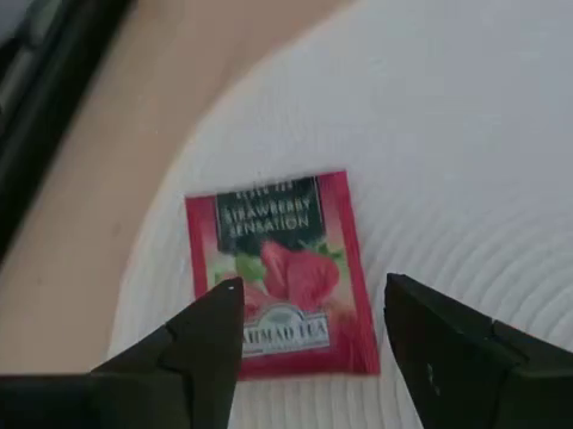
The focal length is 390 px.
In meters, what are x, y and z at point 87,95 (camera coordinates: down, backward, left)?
(-0.056, -0.179, 0.094)

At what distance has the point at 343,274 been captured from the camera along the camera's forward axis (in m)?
0.133

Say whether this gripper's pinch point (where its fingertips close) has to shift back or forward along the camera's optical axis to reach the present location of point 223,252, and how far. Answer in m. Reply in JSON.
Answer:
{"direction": "forward", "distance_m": 0.031}

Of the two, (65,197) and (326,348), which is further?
(65,197)

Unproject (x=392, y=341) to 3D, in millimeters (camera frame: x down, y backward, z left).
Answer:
(33, -100, -27)

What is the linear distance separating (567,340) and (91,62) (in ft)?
0.741

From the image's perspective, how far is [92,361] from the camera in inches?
5.77

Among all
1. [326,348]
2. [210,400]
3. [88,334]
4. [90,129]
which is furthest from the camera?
[90,129]

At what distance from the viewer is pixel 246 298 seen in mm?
134

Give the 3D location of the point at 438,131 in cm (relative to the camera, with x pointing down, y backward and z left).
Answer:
(-3.2, -15.0, -5.8)

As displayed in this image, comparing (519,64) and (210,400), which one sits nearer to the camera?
(210,400)

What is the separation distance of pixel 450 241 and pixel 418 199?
0.019m

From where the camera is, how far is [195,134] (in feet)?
0.536

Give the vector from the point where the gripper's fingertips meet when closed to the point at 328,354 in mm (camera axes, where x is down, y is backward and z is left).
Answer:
(26, -18, -7)

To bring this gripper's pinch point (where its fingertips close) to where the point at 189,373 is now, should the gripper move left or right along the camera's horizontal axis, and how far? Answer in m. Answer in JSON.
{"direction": "left", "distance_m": 0.022}

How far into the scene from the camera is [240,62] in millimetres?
170

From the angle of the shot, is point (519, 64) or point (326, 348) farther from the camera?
point (519, 64)

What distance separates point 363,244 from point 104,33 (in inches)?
6.29

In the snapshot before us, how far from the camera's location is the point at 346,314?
5.11 inches

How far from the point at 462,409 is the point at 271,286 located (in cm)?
7.6

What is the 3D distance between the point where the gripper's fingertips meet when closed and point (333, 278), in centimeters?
2.5

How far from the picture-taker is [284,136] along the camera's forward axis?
0.518 feet

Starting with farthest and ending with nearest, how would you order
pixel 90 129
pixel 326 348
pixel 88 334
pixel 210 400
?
pixel 90 129, pixel 88 334, pixel 326 348, pixel 210 400

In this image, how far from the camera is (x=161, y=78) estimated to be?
0.574 ft

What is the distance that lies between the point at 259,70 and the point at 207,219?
0.069 metres

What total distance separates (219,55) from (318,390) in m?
0.144

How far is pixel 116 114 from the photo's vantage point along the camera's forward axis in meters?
0.174
